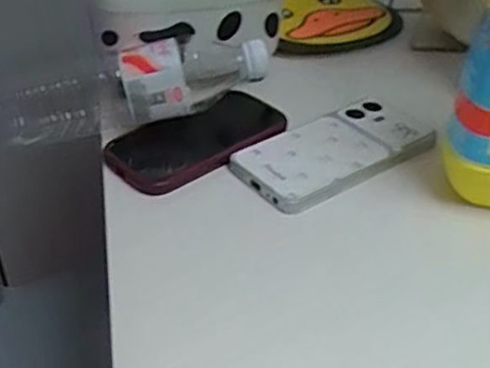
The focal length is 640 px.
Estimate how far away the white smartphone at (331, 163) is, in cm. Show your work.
Opposite edges: (255, 192), (420, 122)
Real size parallel to the image plane ≈ 14.7 cm
Apparent size = √((420 − 255)² + (192 − 122)²) = 179 px
Depth = focal length × real size / apparent size = 640 × 14.7 / 179 = 52.6 cm
